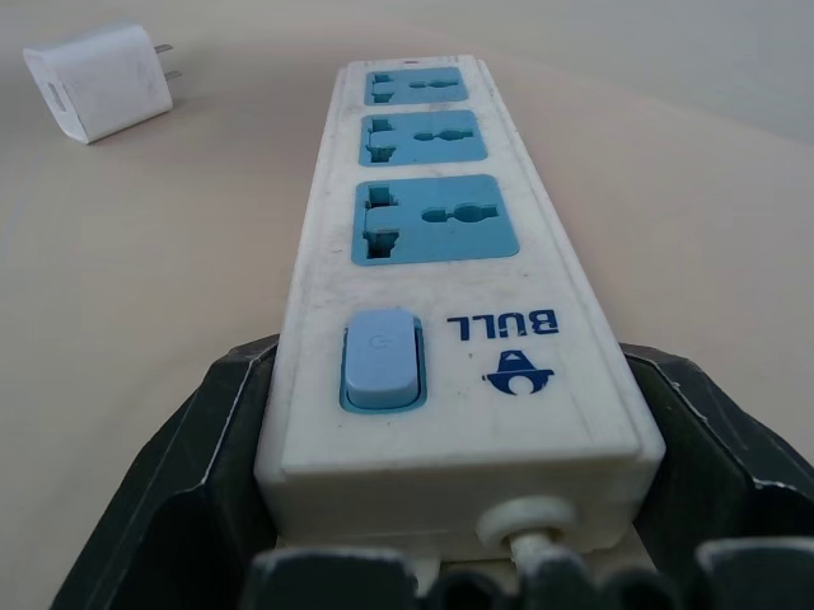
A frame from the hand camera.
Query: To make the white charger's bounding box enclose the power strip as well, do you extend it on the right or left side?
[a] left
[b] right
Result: b
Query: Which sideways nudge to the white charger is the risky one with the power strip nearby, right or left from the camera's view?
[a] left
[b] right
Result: b
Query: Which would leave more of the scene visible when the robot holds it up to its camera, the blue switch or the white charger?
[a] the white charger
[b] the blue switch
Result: b
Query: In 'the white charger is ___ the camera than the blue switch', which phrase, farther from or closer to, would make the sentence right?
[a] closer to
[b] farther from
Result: b
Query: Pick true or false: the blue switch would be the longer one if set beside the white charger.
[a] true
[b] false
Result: b
